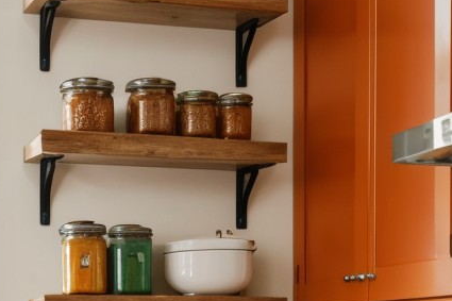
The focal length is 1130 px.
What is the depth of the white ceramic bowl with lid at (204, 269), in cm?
303.9
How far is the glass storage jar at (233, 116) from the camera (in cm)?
311.7
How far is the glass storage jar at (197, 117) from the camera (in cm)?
308.2
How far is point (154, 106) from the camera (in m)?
3.025
